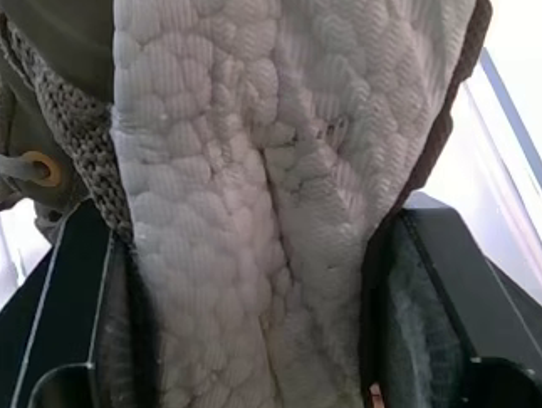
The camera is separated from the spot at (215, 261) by 7.3 cm.
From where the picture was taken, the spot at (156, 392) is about 7.8 cm away.
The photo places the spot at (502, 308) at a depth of 7.1 cm.
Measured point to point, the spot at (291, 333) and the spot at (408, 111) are 3.0 cm apart.
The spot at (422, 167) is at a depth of 8.1 cm.
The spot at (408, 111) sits 7.4 cm from the camera.
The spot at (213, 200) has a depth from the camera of 7.1 cm.
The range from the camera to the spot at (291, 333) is 8.1 cm.
